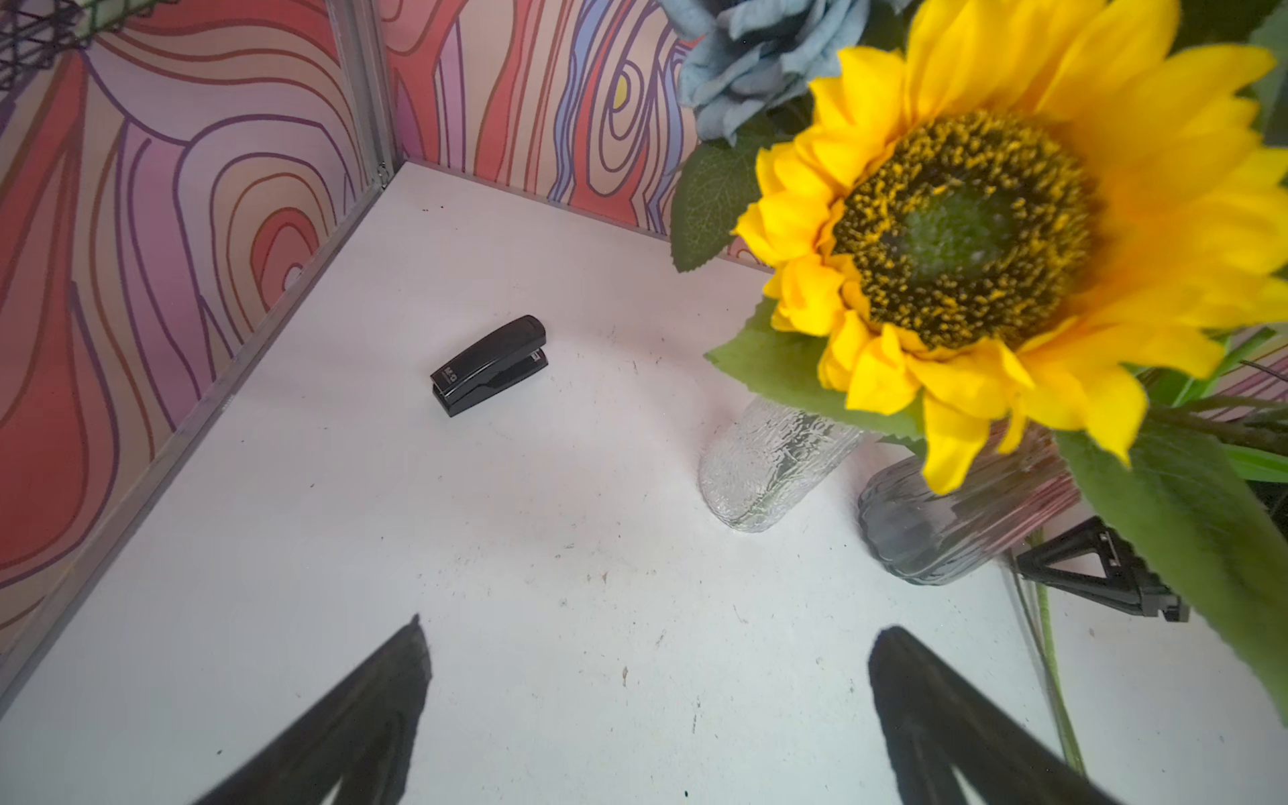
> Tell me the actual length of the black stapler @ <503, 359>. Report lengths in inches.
4.0 inches
